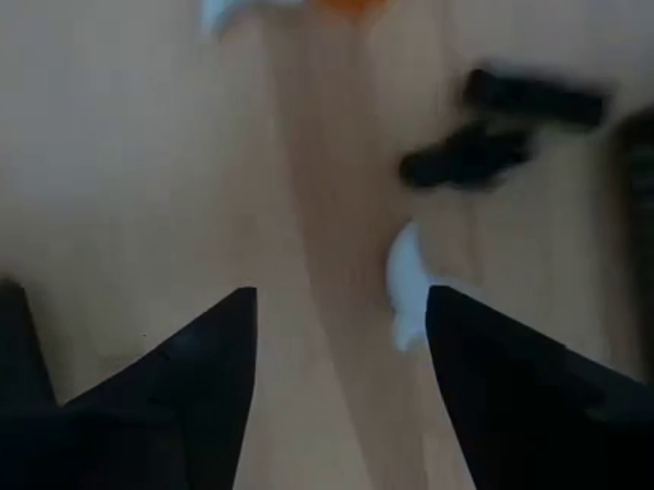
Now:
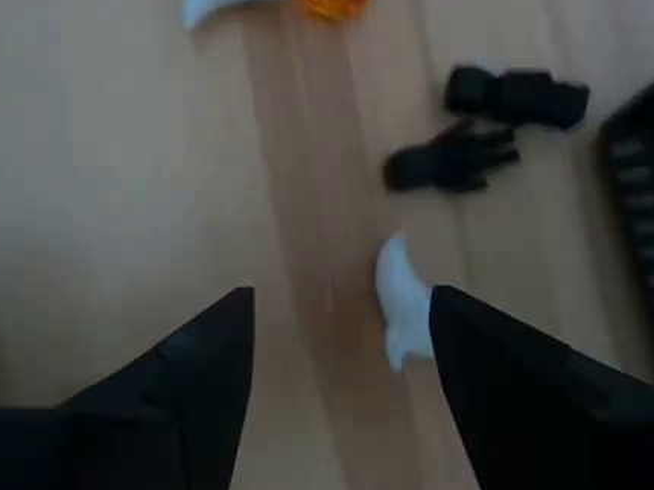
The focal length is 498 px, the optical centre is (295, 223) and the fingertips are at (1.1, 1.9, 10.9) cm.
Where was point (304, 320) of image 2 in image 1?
[321, 305]
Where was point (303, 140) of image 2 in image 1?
[321, 138]
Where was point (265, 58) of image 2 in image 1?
[282, 55]
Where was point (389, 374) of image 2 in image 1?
[397, 355]
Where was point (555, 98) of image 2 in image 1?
[572, 104]
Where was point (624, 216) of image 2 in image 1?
[632, 218]
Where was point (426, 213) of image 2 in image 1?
[439, 206]
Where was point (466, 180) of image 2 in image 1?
[479, 179]
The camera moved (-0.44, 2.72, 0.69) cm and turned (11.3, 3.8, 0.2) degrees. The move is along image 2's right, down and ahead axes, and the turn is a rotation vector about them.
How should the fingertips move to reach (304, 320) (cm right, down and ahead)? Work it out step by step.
Match in image 1: (321, 305)
Lens distortion: small
Corrected for the turn = (321, 305) rotated by (-11.3, -3.8, -0.2) degrees = (289, 410)
Shift in y = 410 - 320 = 90 px
Pixels from centre = 410 - 223 = 187 px
Depth = (focal length * move down - pixels from centre * move ahead) / shift = (498 * 2.72 - 187 * 0.69) / 90 = (1354.56 - 129.03) / 90 = 1225.53 / 90 = 13.6 cm
Right of the camera = (x - centre x) * depth / focal length = (304 - 295) * 13.6 / 498 = 0.2 cm
Down from the camera = (y - centre y) * depth / focal length = (320 - 223) * 13.6 / 498 = 2.6 cm
Offset = (right, down, depth) - fingertips = (0.2, 2.6, 13.6) - (1.1, 1.9, 10.9) = (-0.9, 0.7, 2.7) cm
If I closed now, would that point be between the fingertips? no
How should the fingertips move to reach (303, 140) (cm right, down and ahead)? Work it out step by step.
Match in image 1: (321, 138)
Lens distortion: small
Corrected for the turn = (321, 138) rotated by (-11.3, -3.8, -0.2) degrees = (288, 237)
Shift in y = 237 - 140 = 97 px
Pixels from centre = 237 - 223 = 14 px
Depth = (focal length * move down - pixels from centre * move ahead) / shift = (498 * 2.72 - 14 * 0.69) / 97 = (1354.56 - 9.66) / 97 = 1344.9 / 97 = 13.9 cm
Right of the camera = (x - centre x) * depth / focal length = (303 - 295) * 13.9 / 498 = 0.2 cm
Down from the camera = (y - centre y) * depth / focal length = (140 - 223) * 13.9 / 498 = -2.3 cm
Offset = (right, down, depth) - fingertips = (0.2, -2.3, 13.9) - (1.1, 1.9, 10.9) = (-0.9, -4.2, 3.0) cm
If I closed now, would that point be between the fingertips? no
